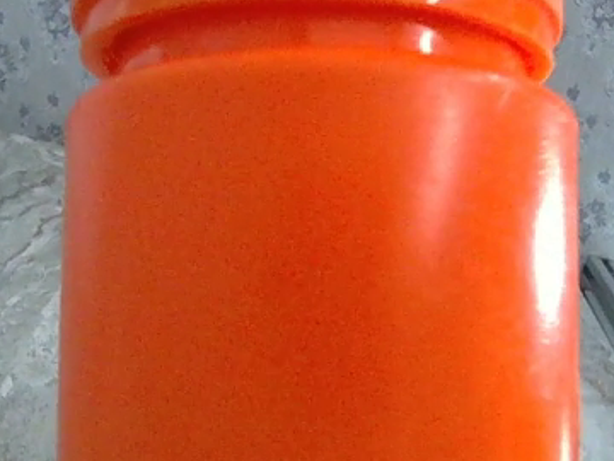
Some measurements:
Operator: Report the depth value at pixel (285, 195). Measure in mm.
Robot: roughly 48 mm
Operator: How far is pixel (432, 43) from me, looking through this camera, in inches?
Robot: roughly 2.1 in
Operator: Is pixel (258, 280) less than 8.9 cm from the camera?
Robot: yes
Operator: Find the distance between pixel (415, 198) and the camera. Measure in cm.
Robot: roughly 4.9 cm
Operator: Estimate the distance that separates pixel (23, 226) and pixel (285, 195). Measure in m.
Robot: roughly 0.445 m
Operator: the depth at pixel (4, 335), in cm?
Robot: roughly 35.0 cm
